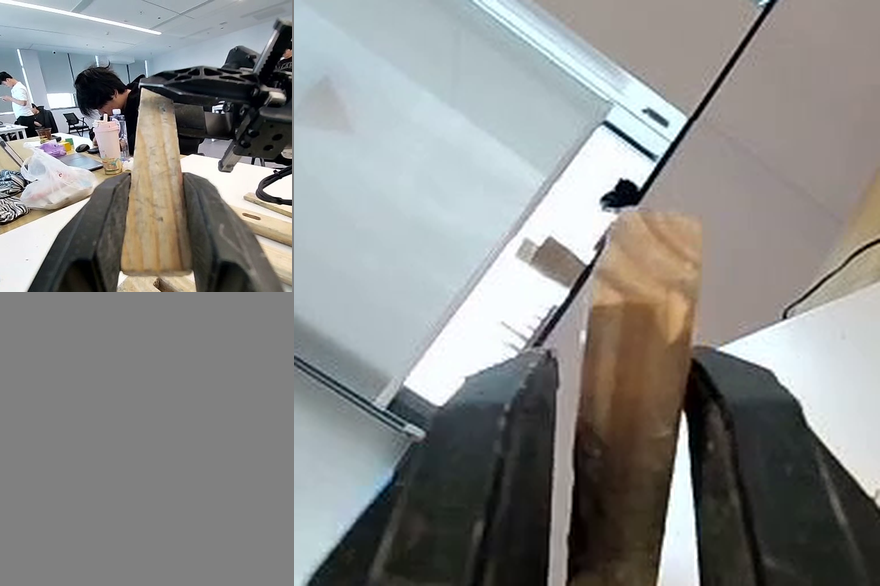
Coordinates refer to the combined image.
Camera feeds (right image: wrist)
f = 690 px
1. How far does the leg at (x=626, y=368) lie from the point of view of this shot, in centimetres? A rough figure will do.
about 8 cm
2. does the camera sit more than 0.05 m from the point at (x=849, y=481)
yes
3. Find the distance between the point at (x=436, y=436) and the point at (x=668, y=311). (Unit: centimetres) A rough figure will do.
about 3 cm
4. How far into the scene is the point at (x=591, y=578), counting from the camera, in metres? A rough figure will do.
about 0.09 m
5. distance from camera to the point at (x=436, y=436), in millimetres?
about 78 mm
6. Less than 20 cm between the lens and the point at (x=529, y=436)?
yes
